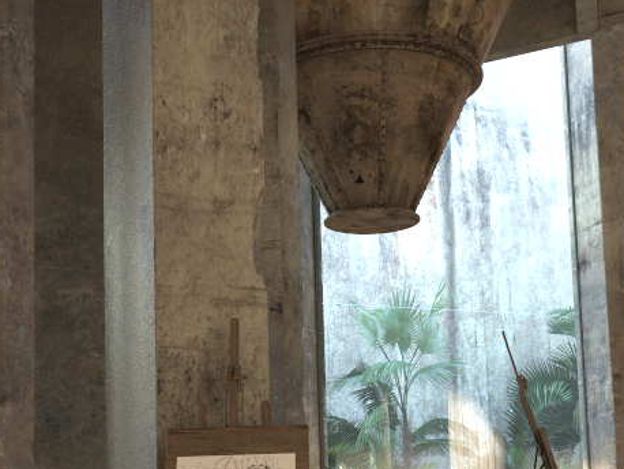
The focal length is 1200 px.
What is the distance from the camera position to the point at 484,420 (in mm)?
54029

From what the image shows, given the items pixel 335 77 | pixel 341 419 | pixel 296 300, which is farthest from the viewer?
pixel 341 419

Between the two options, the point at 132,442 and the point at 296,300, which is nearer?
the point at 132,442

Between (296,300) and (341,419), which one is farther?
(341,419)

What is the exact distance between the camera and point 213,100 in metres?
6.61

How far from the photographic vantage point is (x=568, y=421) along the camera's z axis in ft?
181

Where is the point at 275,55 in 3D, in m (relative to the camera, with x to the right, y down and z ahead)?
(-0.25, -1.22, 8.49)

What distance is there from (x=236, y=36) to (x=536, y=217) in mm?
53288

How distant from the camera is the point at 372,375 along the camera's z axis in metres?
51.5

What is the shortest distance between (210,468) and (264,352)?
880 mm

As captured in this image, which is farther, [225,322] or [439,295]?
[439,295]

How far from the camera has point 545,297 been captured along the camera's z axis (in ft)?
191

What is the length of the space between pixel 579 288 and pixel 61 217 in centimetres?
696

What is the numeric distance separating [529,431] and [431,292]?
25.6 ft

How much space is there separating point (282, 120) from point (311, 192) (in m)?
4.80

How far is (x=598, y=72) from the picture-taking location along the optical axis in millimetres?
14530

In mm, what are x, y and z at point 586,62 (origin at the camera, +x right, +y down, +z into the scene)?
(3268, -2024, 14637)

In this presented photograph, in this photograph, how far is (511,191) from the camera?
59.4 meters

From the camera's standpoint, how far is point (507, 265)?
190 feet

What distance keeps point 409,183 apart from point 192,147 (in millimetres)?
3861

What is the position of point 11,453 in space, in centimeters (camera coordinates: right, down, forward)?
(-182, 132, 713)

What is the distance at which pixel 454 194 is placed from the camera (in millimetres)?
57048

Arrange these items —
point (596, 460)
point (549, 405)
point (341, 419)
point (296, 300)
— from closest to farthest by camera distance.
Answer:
1. point (296, 300)
2. point (596, 460)
3. point (341, 419)
4. point (549, 405)
